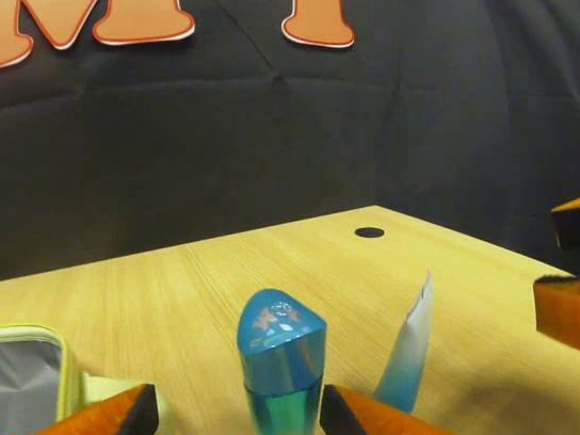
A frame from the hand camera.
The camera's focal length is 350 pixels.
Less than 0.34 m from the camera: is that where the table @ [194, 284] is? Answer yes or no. No.
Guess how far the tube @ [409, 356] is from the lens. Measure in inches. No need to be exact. 6
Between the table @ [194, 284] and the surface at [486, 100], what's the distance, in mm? 886
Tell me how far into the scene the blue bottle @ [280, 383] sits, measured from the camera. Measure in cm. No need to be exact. 11
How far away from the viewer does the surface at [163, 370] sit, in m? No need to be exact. 0.28
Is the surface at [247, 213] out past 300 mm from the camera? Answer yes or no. Yes.
